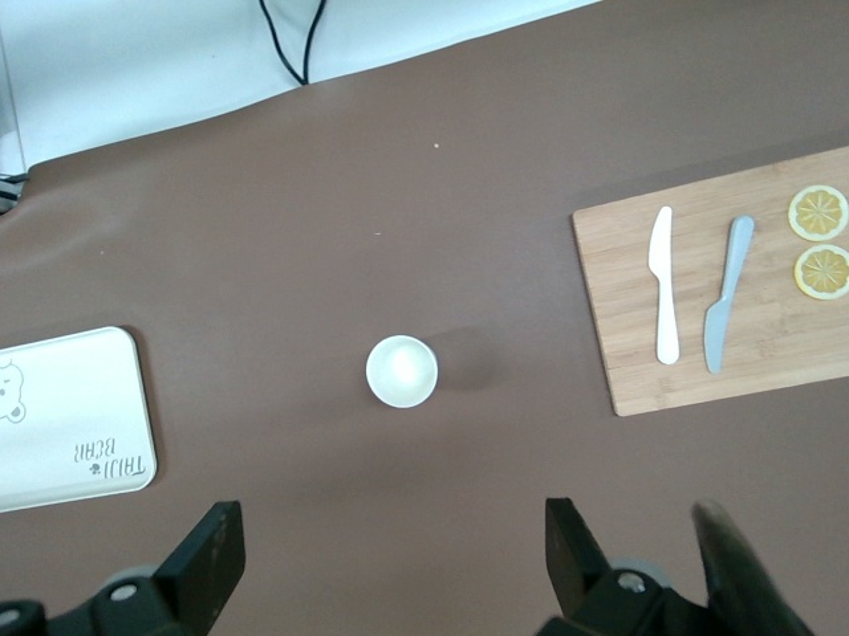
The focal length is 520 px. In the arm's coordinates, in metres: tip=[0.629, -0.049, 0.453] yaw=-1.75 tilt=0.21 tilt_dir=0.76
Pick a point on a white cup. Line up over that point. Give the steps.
White cup: at (402, 370)
Spot straight below the gripper: (481, 373)
Error right in the picture ≈ -0.083 m
Error up in the picture ≈ 0.009 m
Picture right, in the arm's axes = (cos(yaw), sin(yaw)) = (cos(-1.75), sin(-1.75)) = (-0.178, -0.984)
Picture up, in the arm's axes = (-sin(yaw), cos(yaw)) = (0.984, -0.178)
Move = error right * picture right + error up * picture up = -0.083 * (-0.178, -0.984) + 0.009 * (0.984, -0.178) = (0.024, 0.080) m
New position = tip + move = (0.629, -0.049) + (0.024, 0.080) = (0.653, 0.031) m
Length of the move = sqrt(0.024^2 + 0.080^2) = 0.084 m
Lined up already (within 0.02 m)? 0.084 >= 0.02, so no
